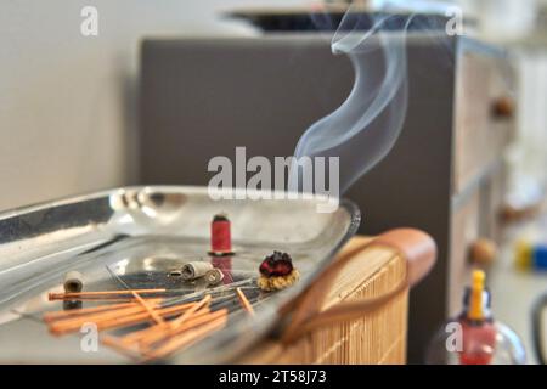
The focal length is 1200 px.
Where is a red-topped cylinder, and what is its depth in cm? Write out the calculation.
Position in the image: (220, 236)
Endpoints: (219, 214), (221, 254)
Apparent span = sqrt((221 - 219)^2 + (254 - 214)^2) = 40 px
Actual span: about 1.4 cm
Distance = focal length * actual span / apparent span = 1200 * 1.4 / 40 = 42.0 cm
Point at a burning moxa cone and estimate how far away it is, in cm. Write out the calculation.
Position in the image: (277, 272)
Endpoints: (259, 287), (292, 260)
Apparent span = sqrt((292 - 259)^2 + (287 - 260)^2) = 43 px
Actual span: about 1.3 cm
Distance = focal length * actual span / apparent span = 1200 * 1.3 / 43 = 36.3 cm
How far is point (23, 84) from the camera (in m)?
0.450
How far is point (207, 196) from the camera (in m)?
0.465
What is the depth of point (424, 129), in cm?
47.8
